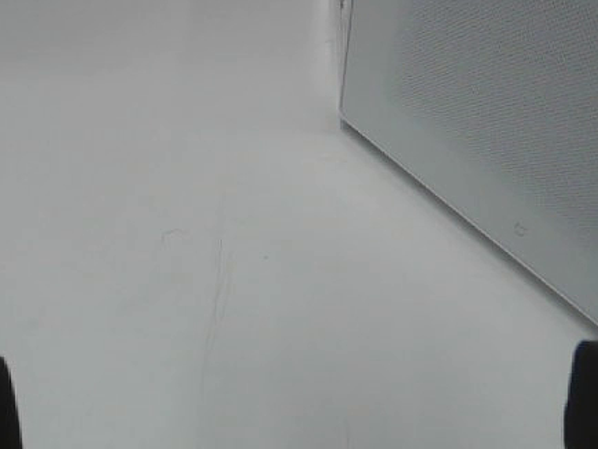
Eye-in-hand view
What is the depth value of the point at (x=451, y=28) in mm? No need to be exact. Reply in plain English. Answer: 412 mm, roughly.
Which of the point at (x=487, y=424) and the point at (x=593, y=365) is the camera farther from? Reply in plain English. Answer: The point at (x=487, y=424) is farther.
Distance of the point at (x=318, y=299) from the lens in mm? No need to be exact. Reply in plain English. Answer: Estimated at 429 mm.
